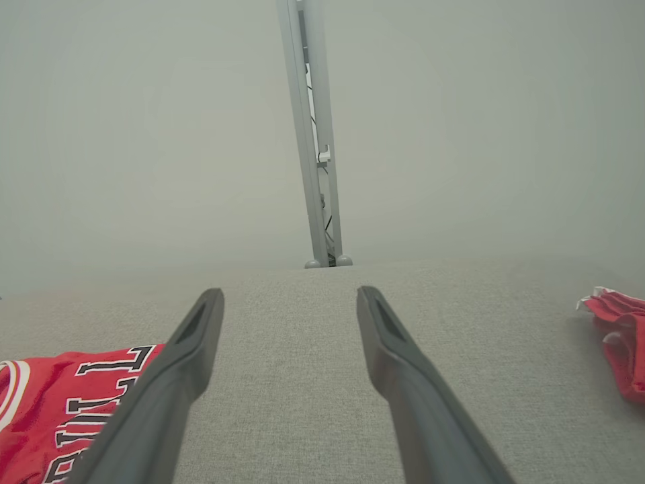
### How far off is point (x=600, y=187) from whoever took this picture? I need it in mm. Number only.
729

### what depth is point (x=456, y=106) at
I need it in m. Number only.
0.681

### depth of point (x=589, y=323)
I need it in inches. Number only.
13.4

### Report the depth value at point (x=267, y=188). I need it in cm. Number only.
74.3

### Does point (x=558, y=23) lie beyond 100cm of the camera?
no

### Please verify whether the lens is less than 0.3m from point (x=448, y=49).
no

